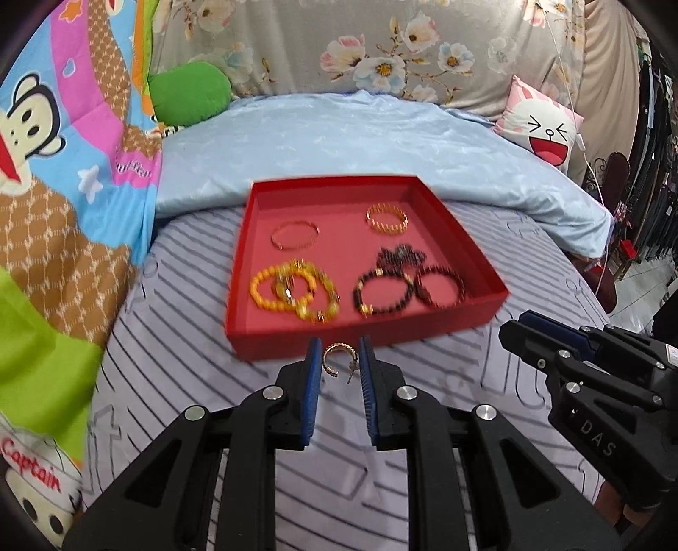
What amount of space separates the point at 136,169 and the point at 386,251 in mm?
470

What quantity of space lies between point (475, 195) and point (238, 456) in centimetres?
46.8

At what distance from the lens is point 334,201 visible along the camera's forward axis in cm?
36.9

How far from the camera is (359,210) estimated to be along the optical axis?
1.203 ft

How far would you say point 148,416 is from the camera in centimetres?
15.3

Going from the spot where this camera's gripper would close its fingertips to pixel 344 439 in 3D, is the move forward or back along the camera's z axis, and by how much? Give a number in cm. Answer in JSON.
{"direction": "forward", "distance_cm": 3.3}

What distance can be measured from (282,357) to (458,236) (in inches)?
8.91

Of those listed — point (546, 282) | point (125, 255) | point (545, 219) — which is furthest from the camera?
point (545, 219)

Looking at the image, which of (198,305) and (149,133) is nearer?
(198,305)

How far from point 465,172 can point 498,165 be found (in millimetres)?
175

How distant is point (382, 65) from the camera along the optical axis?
2.597 ft

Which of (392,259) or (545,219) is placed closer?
(392,259)

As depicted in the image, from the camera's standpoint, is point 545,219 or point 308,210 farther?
point 545,219

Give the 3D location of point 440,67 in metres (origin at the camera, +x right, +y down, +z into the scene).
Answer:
(0.426, -0.881, 0.777)

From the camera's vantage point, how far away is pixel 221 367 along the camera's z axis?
0.648 feet

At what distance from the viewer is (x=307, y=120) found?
2.023 ft

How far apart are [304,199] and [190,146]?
0.382 meters

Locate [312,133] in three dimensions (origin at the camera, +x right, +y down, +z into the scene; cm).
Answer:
(-6.1, -32.0, 52.5)

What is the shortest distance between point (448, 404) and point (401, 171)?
358 mm

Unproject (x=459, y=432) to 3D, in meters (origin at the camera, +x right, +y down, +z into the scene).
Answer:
(0.037, 0.047, 0.062)

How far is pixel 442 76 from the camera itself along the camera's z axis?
31.95 inches

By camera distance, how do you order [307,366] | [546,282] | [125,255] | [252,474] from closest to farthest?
[252,474]
[307,366]
[125,255]
[546,282]

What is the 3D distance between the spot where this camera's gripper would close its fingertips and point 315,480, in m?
0.110

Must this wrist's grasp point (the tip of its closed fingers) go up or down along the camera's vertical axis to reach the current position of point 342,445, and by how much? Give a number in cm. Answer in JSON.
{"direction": "down", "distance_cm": 8.8}

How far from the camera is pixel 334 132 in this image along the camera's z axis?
1.746 ft

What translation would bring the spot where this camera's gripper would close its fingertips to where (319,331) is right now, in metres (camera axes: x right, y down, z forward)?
(-0.013, 0.004, 0.049)

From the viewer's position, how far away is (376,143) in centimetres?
49.7
